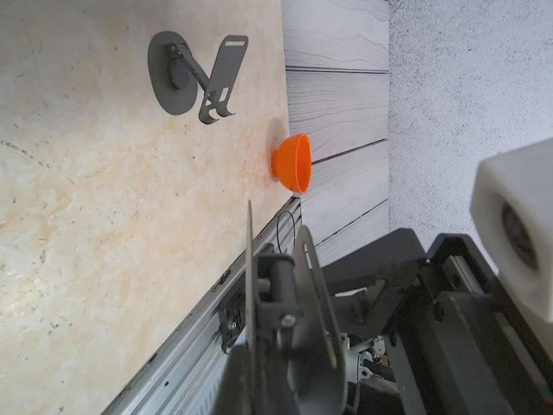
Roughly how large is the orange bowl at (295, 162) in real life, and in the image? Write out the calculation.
Actual span ≈ 10.0 cm
Edges: (291, 136), (291, 191)
Span in pixels = 191 - 136 = 55 px
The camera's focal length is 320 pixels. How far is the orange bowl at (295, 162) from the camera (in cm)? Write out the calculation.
Depth = focal length × actual span / span in pixels = 320 × 10.0 / 55 = 58.2 cm
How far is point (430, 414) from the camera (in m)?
0.139
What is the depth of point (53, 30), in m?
0.229
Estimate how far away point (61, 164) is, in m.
0.237
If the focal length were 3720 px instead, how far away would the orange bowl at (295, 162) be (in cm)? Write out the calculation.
Depth = focal length × actual span / span in pixels = 3720 × 10.0 / 55 = 676.4 cm
